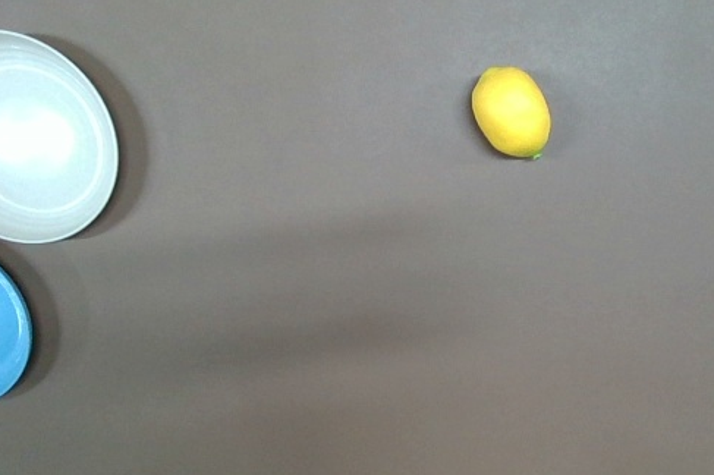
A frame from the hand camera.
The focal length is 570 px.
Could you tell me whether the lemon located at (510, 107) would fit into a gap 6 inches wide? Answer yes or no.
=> yes
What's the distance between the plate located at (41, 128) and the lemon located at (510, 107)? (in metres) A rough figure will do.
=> The straight-line distance between the plate located at (41, 128) and the lemon located at (510, 107) is 0.46 metres.
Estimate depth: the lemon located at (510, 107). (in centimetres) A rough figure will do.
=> Relative to the camera, the lemon located at (510, 107) sits at a depth of 50 centimetres.
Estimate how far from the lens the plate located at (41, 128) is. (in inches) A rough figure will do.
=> The plate located at (41, 128) appears at a camera distance of 22 inches.
